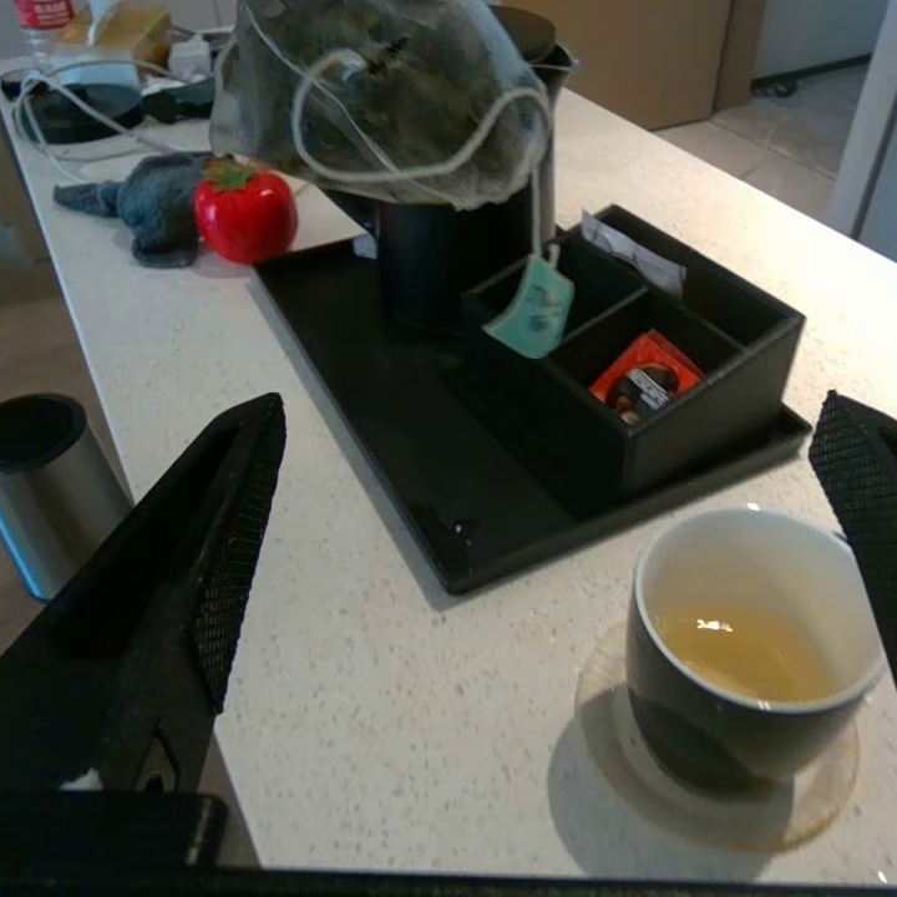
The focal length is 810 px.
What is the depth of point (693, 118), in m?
3.066
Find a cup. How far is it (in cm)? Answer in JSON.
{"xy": [729, 739], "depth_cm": 26.8}
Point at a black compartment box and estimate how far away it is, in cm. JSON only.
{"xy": [729, 325], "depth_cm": 45.9}
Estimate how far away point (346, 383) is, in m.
0.539
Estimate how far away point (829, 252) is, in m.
0.659
